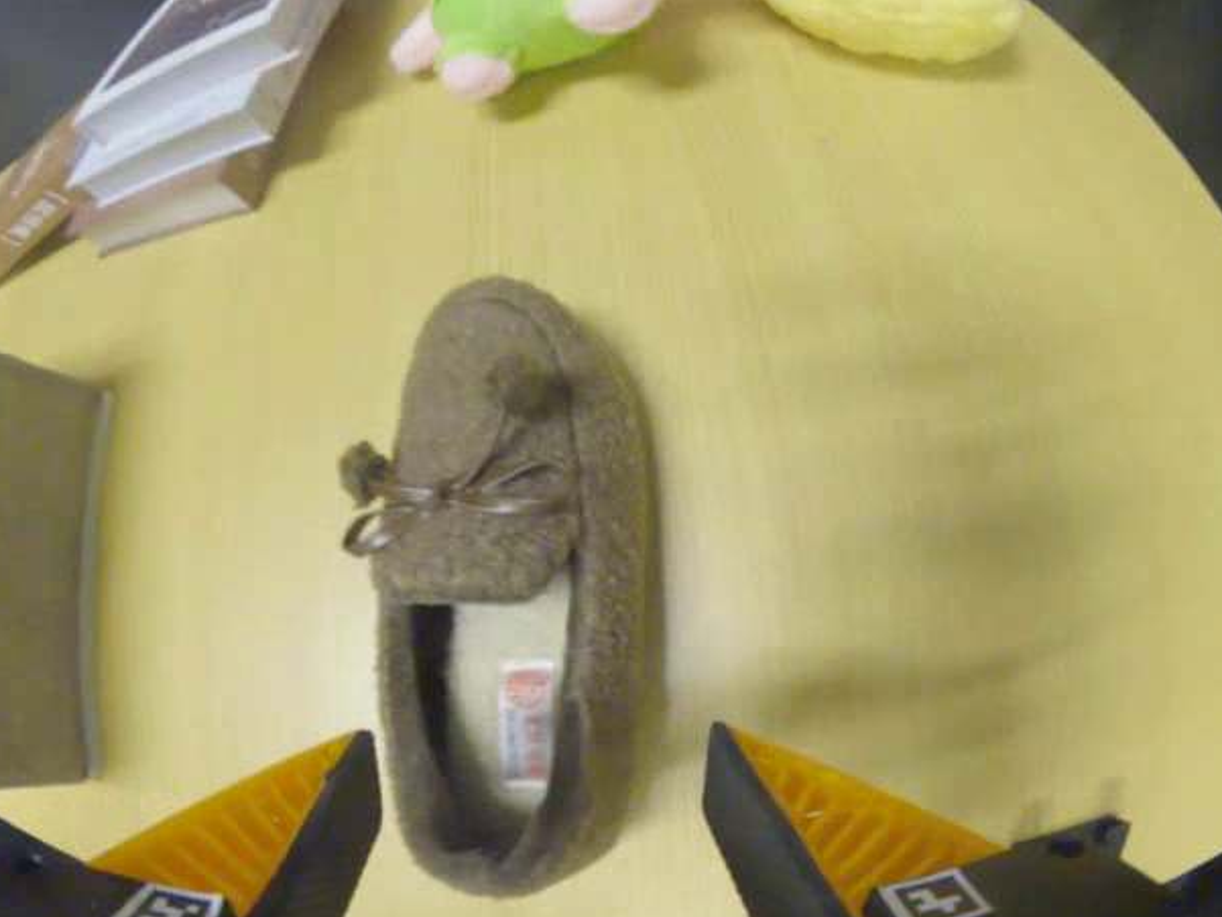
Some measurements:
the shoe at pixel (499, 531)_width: 8.2 cm
